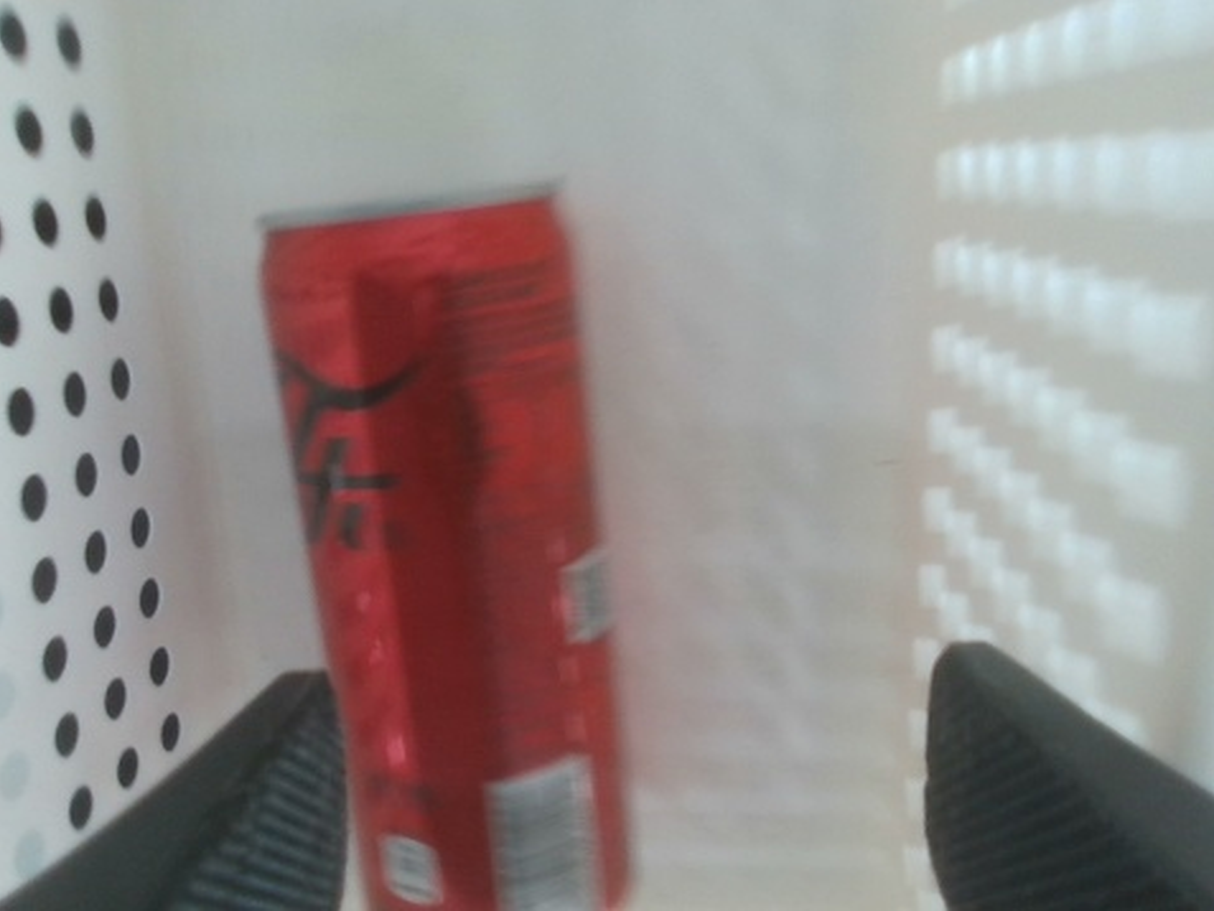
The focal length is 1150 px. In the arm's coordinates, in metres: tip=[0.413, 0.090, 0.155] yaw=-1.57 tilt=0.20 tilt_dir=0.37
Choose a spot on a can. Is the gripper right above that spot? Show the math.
Can: pixel (512, 596)
Going straight down, the gripper lands at: (669, 483)
Gap right in the image ≈ -0.024 m
Gap up in the image ≈ -0.005 m
Image right, in the arm's axes = (cos(yaw), sin(yaw)) = (cos(-1.57), sin(-1.57)) = (0.001, -1.000)
Image up, in the arm's axes = (-sin(yaw), cos(yaw)) = (1.000, 0.001)
Move = gap right × image right + gap up × image up = -0.024 × (0.001, -1.000) + (-0.005) × (1.000, 0.001) = (-0.005, 0.024) m
Target = tip + move = (0.413, 0.090) + (-0.005, 0.024) = (0.408, 0.114) m
Distance to move = √((-0.005)² + 0.024²) = 0.025 m
Lined up (within 0.02 m)? 0.025 ≥ 0.02, so no
